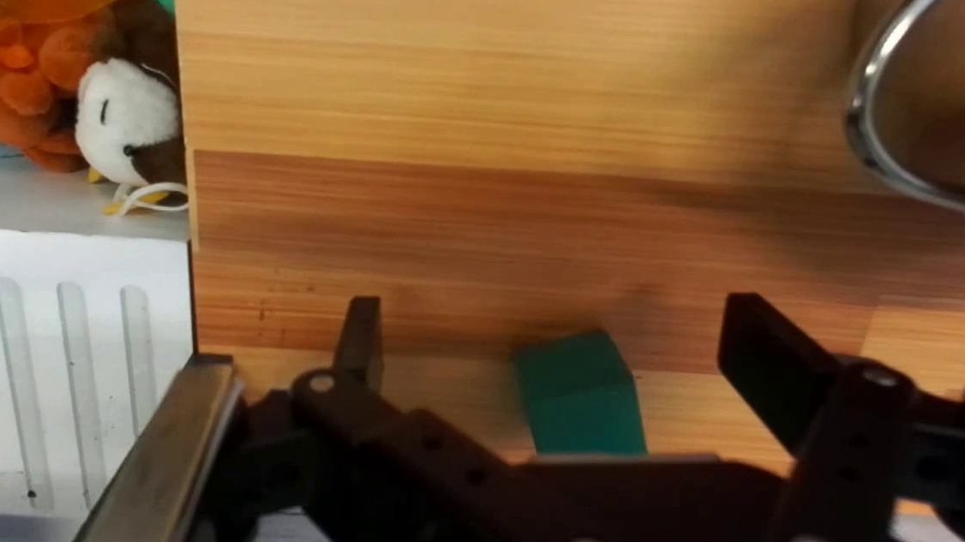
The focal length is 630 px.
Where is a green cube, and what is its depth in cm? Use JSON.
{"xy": [577, 387], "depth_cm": 17.0}
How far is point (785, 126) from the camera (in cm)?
17.0
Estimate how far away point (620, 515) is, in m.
0.084
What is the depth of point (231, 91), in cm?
16.8
